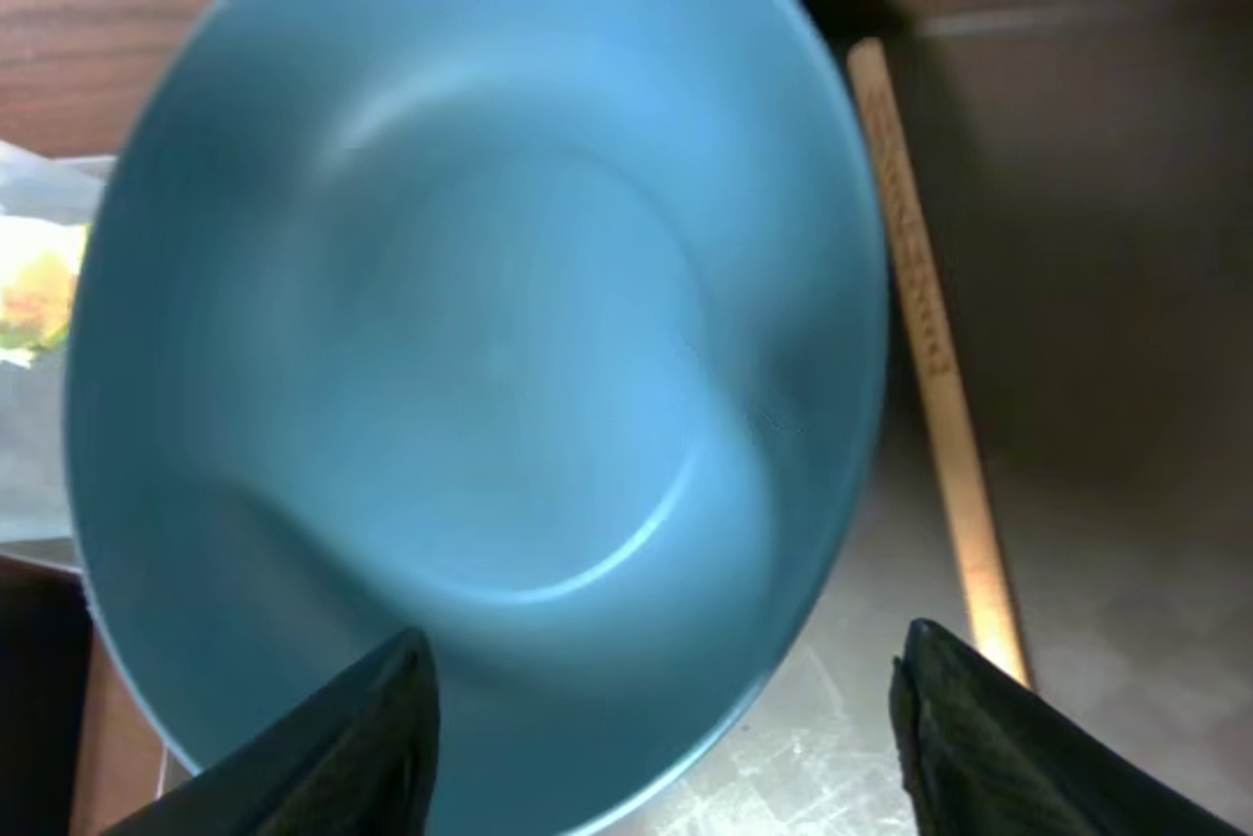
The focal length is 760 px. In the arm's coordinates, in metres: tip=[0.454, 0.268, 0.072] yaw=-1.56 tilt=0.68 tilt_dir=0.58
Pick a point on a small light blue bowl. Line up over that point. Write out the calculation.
Small light blue bowl: at (479, 349)
Spot straight below the gripper: (750, 641)
Offset right in the picture ~ -0.081 m
Offset up in the picture ~ 0.065 m
Picture right, in the arm's axes = (cos(yaw), sin(yaw)) = (cos(-1.56), sin(-1.56)) = (0.011, -1.000)
Picture up, in the arm's axes = (-sin(yaw), cos(yaw)) = (1.000, 0.011)
Move = offset right * picture right + offset up * picture up = -0.081 * (0.011, -1.000) + 0.065 * (1.000, 0.011) = (0.064, 0.082) m
Target = tip + move = (0.454, 0.268) + (0.064, 0.082) = (0.518, 0.350) m
Length of the move = sqrt(0.064**2 + 0.082**2) = 0.104 m
Already lined up (within 0.02 m)? 0.104 >= 0.02, so no
